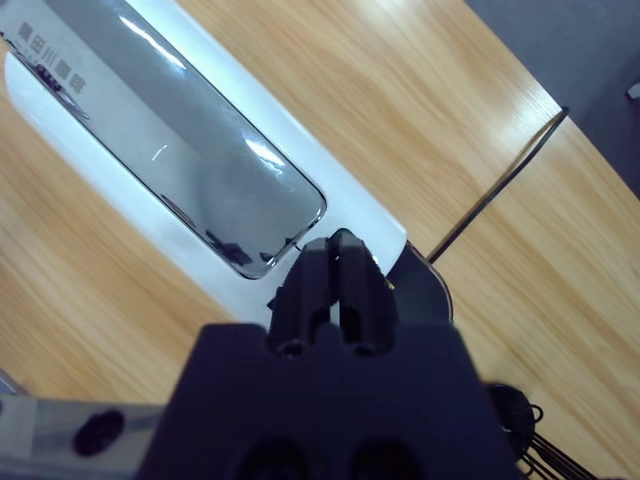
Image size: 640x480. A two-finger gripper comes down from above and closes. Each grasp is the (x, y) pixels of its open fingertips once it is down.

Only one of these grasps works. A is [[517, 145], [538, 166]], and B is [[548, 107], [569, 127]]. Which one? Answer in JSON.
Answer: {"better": "A", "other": "off_balance"}

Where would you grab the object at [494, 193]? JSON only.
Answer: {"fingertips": [[513, 155], [529, 171]]}

